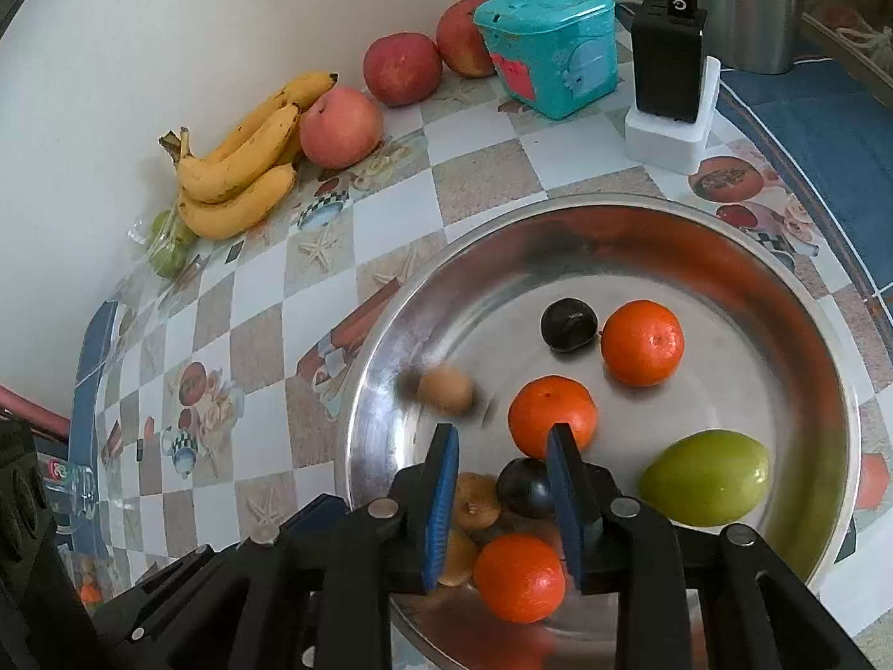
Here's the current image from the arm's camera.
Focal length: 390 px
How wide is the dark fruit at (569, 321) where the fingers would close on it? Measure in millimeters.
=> About 26 mm
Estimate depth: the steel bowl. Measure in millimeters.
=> About 153 mm
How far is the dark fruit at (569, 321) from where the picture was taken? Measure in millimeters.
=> About 171 mm
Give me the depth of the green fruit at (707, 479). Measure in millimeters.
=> About 121 mm
